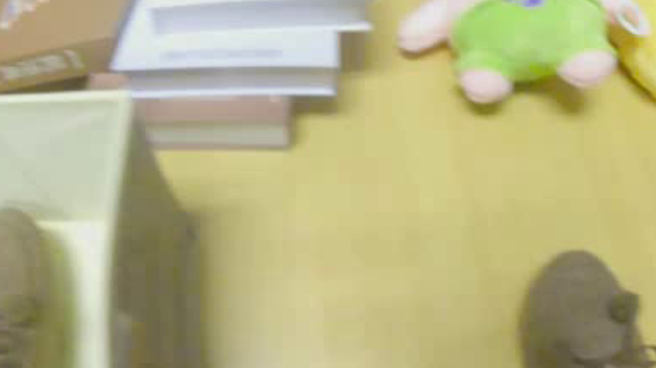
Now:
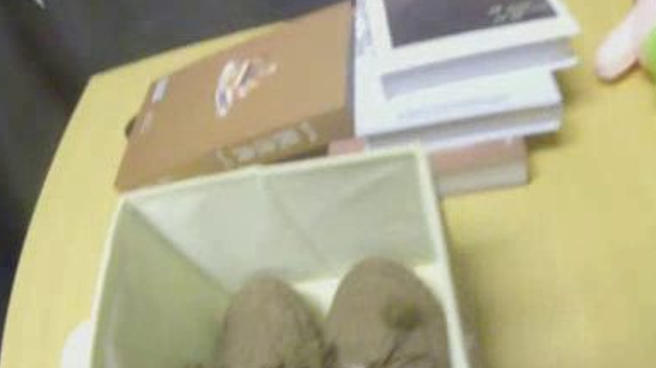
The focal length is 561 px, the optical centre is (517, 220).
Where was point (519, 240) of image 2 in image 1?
[261, 209]
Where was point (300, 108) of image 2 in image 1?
[72, 33]
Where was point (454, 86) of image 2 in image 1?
[230, 32]
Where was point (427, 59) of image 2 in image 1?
out of view
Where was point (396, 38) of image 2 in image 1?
out of view
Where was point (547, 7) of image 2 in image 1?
out of view
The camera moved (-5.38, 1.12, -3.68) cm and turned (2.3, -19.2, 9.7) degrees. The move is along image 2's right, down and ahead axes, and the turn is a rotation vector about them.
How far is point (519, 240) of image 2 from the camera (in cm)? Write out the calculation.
Same point in image 1: (261, 209)
Lens distortion: too large to triangulate
Depth by eye ≈ 46.0 cm
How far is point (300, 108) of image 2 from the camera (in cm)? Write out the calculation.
Same point in image 1: (72, 33)
Lens distortion: too large to triangulate
Depth by eye ≈ 45.2 cm
